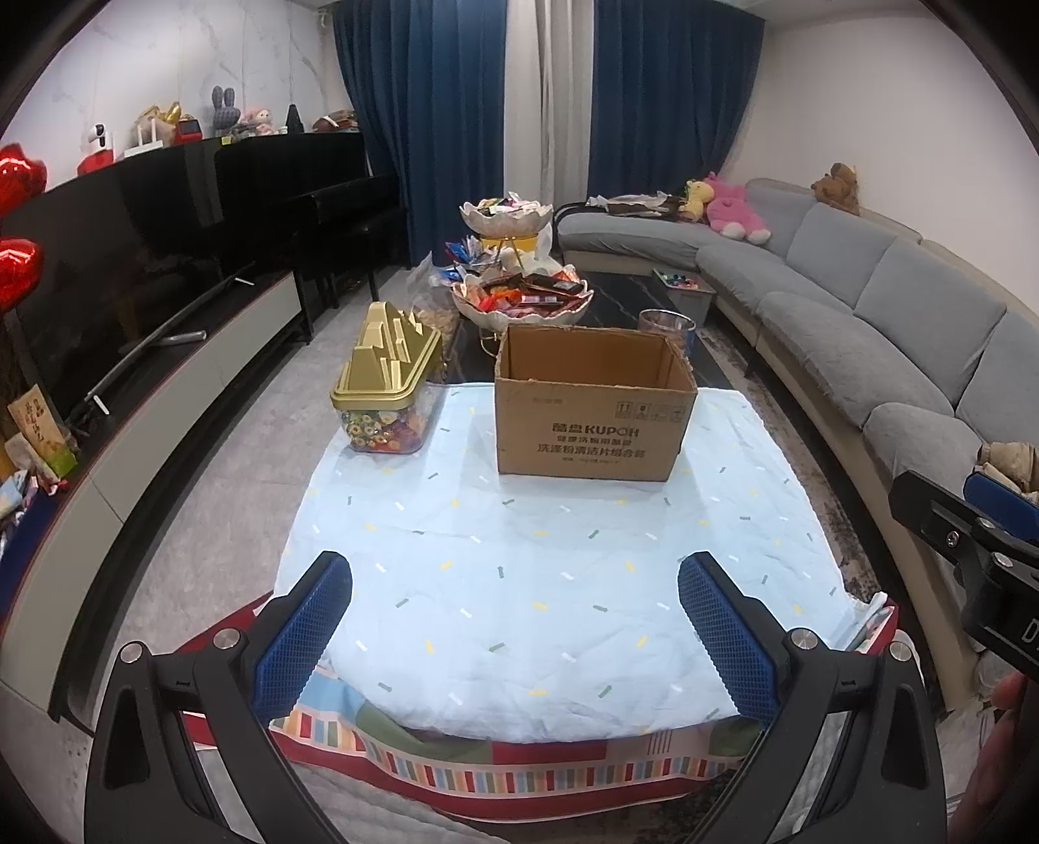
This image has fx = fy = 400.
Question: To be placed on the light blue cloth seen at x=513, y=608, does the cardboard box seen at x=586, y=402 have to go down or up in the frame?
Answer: down

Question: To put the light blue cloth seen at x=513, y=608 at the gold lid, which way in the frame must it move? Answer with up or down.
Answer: up

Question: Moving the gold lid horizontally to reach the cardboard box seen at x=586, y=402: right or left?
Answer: right

